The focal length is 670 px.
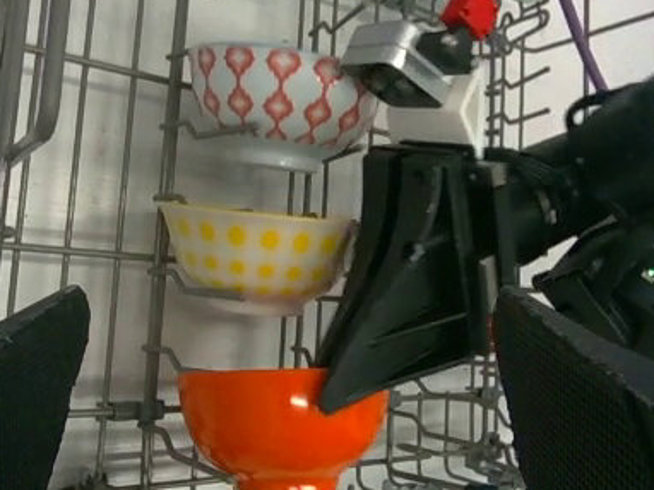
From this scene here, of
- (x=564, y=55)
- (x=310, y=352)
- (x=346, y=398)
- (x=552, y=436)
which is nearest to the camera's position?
(x=552, y=436)

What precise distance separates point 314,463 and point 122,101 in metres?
0.25

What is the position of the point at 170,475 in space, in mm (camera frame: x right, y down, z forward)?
(-99, 145, 424)

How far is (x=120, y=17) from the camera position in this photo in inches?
16.32

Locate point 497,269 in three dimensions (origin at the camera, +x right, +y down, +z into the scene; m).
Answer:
(0.078, 0.011, 0.307)

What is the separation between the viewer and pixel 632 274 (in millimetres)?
333

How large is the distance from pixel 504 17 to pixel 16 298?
1.466 feet

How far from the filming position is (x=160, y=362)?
1.377 ft

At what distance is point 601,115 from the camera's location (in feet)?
1.07

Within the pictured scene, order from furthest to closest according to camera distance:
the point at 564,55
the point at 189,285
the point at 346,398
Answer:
1. the point at 564,55
2. the point at 189,285
3. the point at 346,398

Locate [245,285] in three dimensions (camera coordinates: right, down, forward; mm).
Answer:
(-41, 20, 338)

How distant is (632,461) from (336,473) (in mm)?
261

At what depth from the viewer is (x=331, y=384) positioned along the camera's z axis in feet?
0.99

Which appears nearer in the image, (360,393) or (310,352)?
(360,393)

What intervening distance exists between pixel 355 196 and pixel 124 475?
253 mm

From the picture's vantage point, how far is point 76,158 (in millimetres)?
397

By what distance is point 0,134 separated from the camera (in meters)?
0.24

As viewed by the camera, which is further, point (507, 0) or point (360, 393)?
point (507, 0)

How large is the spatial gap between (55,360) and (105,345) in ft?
0.94

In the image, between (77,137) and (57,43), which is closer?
(57,43)

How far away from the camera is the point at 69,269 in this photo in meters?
0.40

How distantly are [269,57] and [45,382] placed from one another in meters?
0.23

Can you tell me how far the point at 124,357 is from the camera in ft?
1.34
